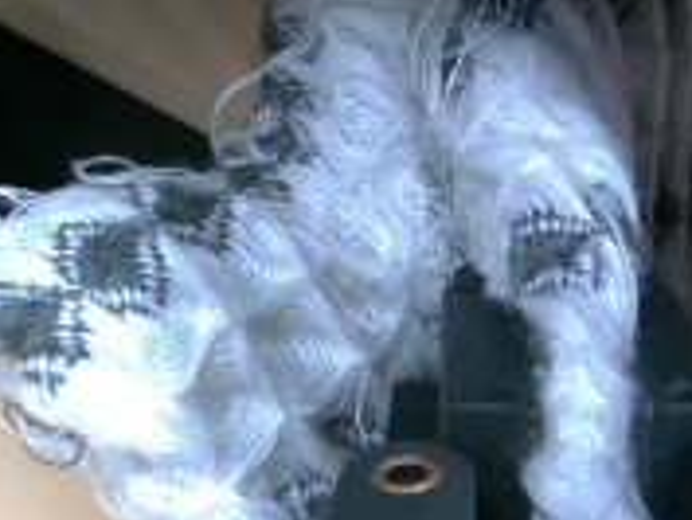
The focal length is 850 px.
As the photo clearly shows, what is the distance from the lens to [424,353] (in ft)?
0.305

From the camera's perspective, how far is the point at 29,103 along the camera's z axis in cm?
11.4

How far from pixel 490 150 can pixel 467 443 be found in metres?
0.030

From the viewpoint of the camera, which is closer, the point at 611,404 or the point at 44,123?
the point at 611,404

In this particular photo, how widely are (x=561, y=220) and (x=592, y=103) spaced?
0.58 inches

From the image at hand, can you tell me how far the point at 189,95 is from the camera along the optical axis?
0.462ft

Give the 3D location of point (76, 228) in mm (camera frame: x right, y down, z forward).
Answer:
(-26, -3, 89)

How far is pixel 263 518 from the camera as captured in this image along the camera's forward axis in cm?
8.9

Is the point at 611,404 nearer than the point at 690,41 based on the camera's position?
Yes

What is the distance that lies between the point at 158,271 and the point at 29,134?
33 millimetres

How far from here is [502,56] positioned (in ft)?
0.288

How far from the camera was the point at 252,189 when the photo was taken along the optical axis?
9.5 cm

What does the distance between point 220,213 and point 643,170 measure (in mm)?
50

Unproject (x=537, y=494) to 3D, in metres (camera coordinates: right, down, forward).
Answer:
(0.017, 0.020, 0.071)

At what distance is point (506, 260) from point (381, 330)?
1.8cm

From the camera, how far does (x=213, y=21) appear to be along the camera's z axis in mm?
153

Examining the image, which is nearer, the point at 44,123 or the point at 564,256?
the point at 564,256

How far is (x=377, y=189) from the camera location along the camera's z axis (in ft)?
0.308

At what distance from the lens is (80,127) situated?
0.376 feet

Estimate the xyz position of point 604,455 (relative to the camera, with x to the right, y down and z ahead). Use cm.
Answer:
(2.2, 1.7, 7.1)

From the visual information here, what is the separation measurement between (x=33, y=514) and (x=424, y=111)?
62mm
